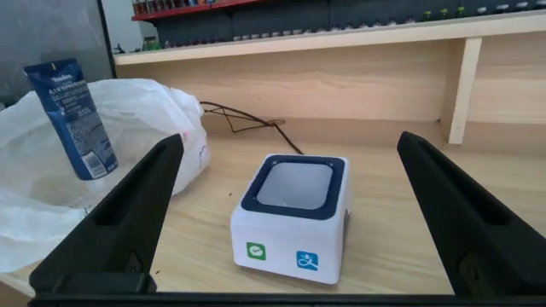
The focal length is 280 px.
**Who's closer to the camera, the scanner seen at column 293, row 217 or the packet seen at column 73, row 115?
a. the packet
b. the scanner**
b

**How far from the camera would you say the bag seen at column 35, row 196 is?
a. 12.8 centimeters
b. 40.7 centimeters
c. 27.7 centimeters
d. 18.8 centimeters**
b

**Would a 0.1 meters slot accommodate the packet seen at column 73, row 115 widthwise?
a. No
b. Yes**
b

